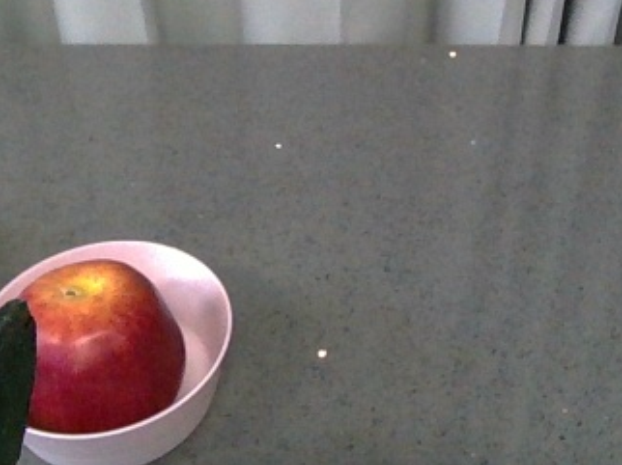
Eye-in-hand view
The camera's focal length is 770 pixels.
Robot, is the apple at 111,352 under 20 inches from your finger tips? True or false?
true
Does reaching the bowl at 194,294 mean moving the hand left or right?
left
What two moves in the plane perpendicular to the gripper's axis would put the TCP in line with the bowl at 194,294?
left by 2 inches, down by 8 inches
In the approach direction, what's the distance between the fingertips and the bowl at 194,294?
9 inches
